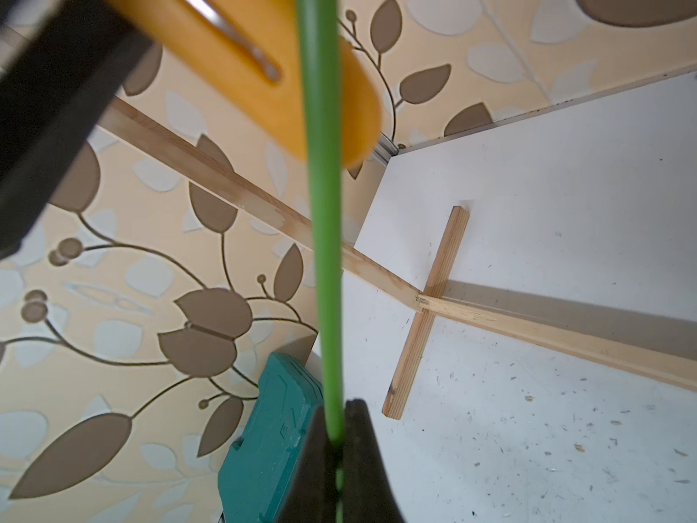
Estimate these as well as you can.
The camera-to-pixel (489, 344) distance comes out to 32 centimeters.
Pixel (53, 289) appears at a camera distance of 39 centimeters.
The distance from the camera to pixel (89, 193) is 39 centimeters.
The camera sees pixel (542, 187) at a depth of 34 centimeters.
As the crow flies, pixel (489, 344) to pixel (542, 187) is 18 centimeters.
